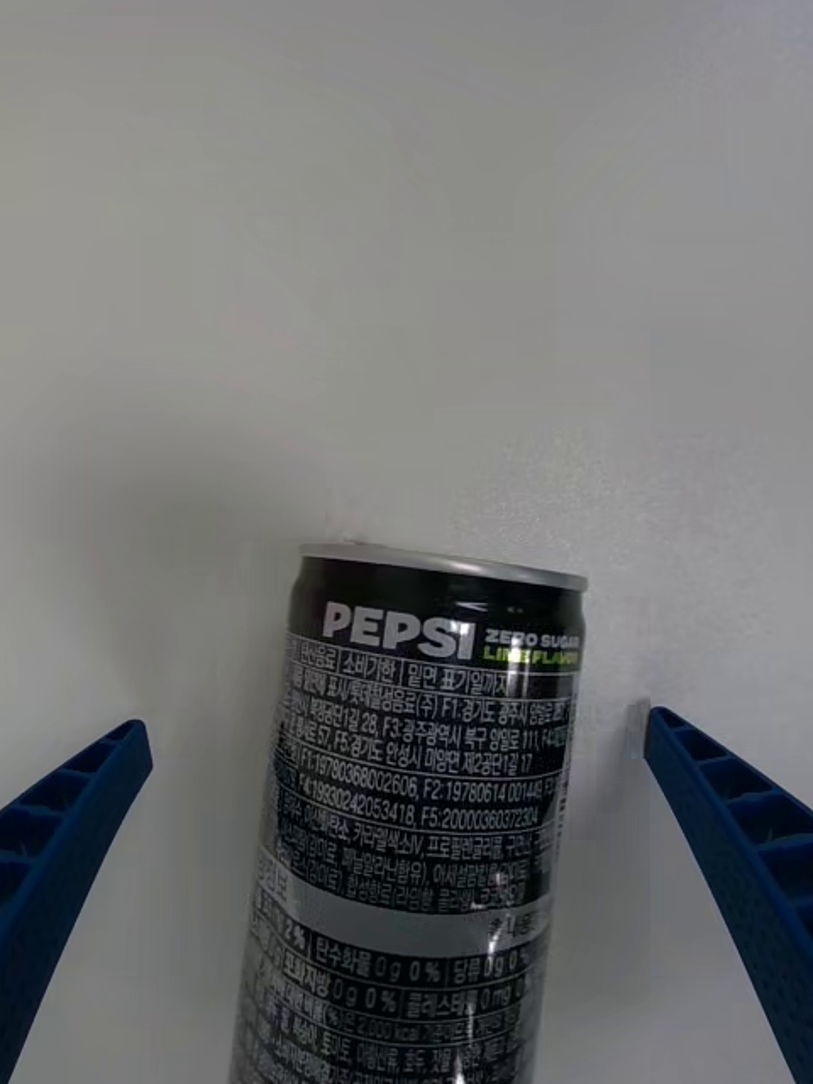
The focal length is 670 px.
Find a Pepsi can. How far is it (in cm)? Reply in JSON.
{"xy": [417, 829], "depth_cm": 9.7}
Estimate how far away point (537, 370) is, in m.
0.144
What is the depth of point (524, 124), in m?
0.146
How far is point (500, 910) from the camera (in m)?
0.100
